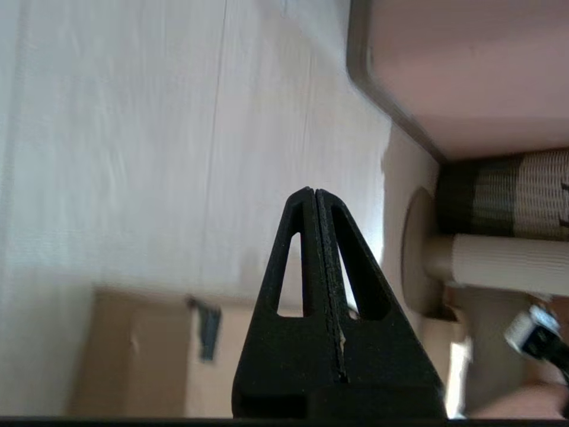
Operator: Which is at less depth: pixel x=130, y=127 or the scratching post seen at x=523, y=248? Format: JSON
Robot: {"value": "pixel x=130, y=127"}
Operator: Would pixel x=15, y=323 be more than 60cm from the camera in this shot? Format: JSON
Robot: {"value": false}
Operator: distance camera pixel x=63, y=103
(Unit: cm) Format: JSON
Robot: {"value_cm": 27.8}
Operator: Give me the range from the camera to pixel x=35, y=71. (Unit: cm) Format: JSON
Robot: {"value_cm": 26.1}
Operator: Estimate the distance between the camera and pixel x=60, y=114. (Unit: cm) Format: JSON
Robot: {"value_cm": 27.7}
Operator: Quick one: depth of pixel x=117, y=112, in cm? Format: JSON
Robot: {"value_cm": 31.6}
Operator: Range to pixel x=66, y=325, in cm? Format: JSON
Robot: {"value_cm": 28.8}
